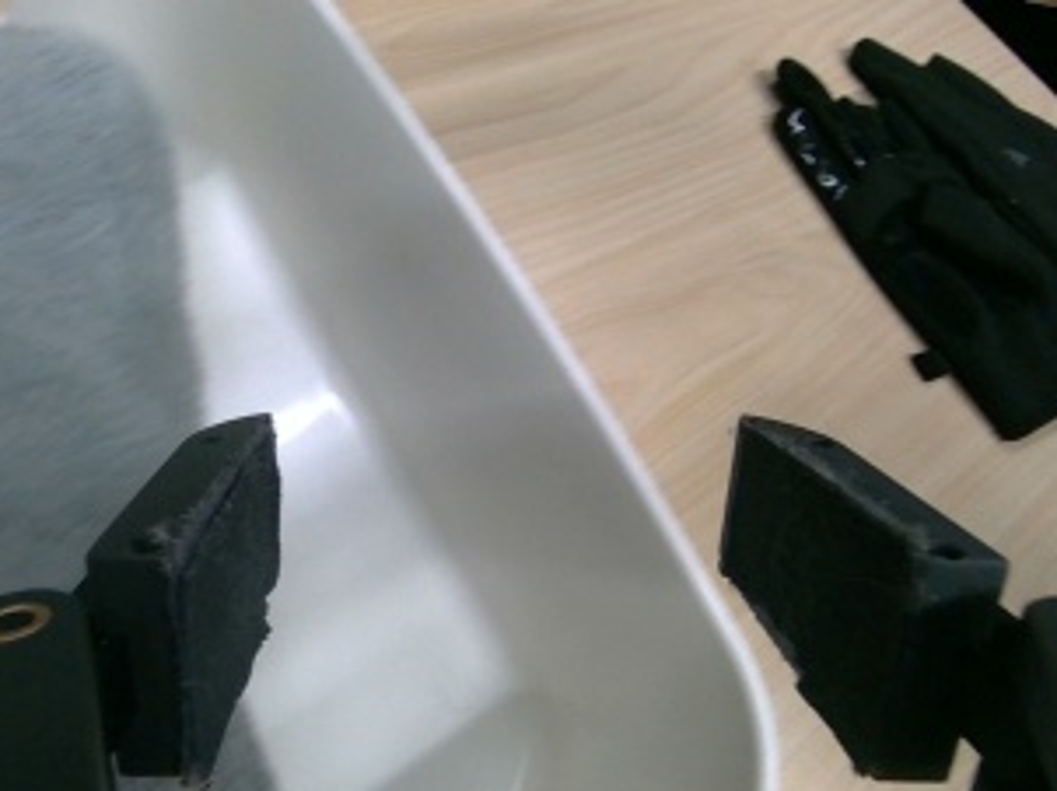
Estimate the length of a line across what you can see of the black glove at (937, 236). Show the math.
Actual size ≈ 18.0 cm
Edges: (856, 104), (1048, 417)
Size in the image = √((1048 - 856)² + (417 - 104)²) = 367 px
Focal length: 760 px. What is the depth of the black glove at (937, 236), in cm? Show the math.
Distance = focal length × actual size / size in the image = 760 × 18.0 / 367 = 37.3 cm
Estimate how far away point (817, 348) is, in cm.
32.6
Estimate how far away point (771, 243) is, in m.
0.346
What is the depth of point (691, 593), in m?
0.155
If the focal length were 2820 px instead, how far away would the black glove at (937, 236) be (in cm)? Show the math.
Distance = focal length × actual size / size in the image = 2820 × 18.0 / 367 = 138.3 cm
